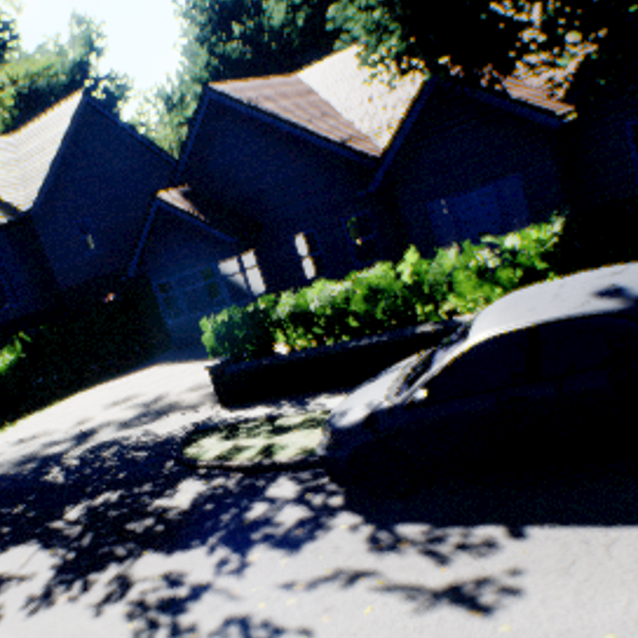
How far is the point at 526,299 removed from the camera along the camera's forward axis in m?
7.94

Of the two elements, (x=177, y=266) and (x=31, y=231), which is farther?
(x=31, y=231)

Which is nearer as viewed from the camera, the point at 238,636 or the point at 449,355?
the point at 238,636

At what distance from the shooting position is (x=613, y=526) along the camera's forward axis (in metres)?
6.34

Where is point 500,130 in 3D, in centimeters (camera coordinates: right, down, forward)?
(431, -445, 2019)

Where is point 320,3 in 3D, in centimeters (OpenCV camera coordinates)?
(-44, -2285, 6052)

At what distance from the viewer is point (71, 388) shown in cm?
2614

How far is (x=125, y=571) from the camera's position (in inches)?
327

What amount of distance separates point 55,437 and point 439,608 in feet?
47.5

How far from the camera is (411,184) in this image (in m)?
21.6

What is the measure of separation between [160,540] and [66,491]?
4329 mm

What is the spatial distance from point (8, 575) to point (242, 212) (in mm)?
18138

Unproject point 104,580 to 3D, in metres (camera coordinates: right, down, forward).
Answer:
(-2.52, 3.07, 8.20)

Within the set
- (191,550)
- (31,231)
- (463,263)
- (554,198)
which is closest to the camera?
(191,550)

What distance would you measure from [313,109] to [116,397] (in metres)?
11.4

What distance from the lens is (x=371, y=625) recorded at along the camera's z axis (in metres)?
5.78

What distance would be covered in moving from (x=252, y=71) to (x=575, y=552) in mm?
58791

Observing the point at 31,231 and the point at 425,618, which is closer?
the point at 425,618

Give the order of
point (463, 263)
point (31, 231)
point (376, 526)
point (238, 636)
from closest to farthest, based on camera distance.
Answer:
point (238, 636) → point (376, 526) → point (463, 263) → point (31, 231)

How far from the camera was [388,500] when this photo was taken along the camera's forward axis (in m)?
8.19

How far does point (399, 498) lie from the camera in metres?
8.13

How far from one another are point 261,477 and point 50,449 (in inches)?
328

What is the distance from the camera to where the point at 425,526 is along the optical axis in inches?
287
